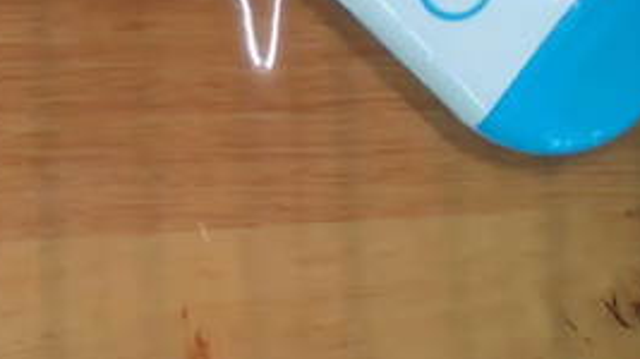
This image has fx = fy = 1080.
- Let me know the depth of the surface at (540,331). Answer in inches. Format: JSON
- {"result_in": 16.7}
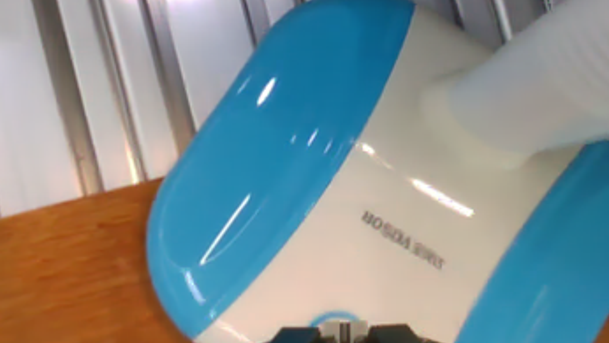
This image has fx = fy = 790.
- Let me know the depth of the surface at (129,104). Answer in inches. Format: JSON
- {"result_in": 12.1}
